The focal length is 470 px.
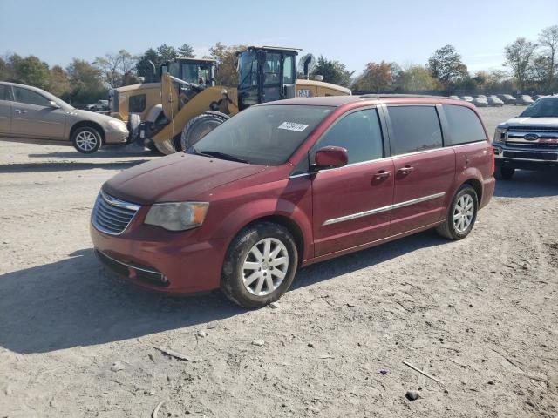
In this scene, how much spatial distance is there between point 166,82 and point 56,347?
11044 millimetres

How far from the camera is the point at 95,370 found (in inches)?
120

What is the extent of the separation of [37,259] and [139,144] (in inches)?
405

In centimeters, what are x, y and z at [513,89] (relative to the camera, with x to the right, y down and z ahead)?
(3577, -1825, 7100)

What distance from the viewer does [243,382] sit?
2951 millimetres

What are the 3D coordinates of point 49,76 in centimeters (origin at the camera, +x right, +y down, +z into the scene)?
(-3254, -1883, 6606)

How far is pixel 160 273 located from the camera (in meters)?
3.59

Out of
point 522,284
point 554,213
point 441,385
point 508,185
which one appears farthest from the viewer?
point 508,185

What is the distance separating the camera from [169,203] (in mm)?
3631

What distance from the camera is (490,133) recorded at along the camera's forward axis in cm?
2041

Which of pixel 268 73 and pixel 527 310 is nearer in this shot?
pixel 527 310

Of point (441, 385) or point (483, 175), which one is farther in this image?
point (483, 175)

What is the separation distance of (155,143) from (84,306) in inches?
402

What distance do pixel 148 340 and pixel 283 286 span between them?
1247mm

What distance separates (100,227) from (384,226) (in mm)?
2788

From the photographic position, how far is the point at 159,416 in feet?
8.58

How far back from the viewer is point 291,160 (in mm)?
4156

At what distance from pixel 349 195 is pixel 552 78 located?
81.4m

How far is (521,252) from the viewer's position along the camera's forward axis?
557cm

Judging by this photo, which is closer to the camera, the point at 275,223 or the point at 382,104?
the point at 275,223

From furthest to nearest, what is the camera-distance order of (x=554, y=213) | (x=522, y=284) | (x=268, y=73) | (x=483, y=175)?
(x=268, y=73) → (x=554, y=213) → (x=483, y=175) → (x=522, y=284)

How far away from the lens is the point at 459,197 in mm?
5824

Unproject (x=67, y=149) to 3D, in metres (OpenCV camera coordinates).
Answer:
(-7.56, -2.14, 16.69)
